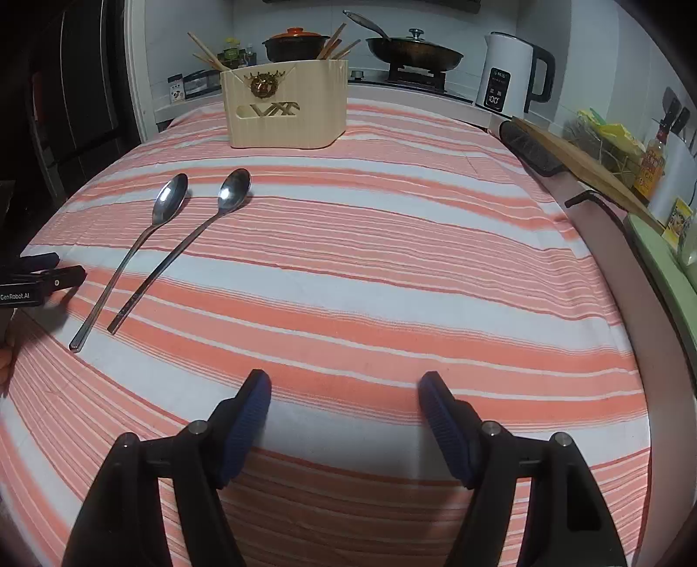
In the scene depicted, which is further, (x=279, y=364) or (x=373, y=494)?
(x=279, y=364)

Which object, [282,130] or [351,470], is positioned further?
[282,130]

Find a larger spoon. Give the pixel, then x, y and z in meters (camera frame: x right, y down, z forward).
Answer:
(167, 203), at (-0.170, -0.095, 0.206)

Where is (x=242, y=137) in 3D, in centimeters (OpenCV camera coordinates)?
(-14.4, -23.4, 31.0)

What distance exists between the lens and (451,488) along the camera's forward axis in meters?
0.090

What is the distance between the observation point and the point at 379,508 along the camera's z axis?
0.086m

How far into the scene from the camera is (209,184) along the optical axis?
0.248 m

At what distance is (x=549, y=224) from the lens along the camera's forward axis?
21.4 centimetres

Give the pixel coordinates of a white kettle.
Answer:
(507, 79)

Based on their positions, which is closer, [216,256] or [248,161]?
[216,256]

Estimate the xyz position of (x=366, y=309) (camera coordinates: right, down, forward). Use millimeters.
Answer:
(13, 5, 150)

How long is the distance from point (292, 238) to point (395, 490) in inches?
6.70

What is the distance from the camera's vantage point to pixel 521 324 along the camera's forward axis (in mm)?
144

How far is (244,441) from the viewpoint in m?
0.082

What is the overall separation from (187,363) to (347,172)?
23.2 centimetres

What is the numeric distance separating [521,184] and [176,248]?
15.70 inches

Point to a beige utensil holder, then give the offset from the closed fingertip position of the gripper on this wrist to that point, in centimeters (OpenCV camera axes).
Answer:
[285, 106], offset (-7.5, -28.1, 13.7)

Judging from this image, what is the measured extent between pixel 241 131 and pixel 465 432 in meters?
0.408

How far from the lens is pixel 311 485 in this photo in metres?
0.092

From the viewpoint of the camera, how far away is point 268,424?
0.109 m
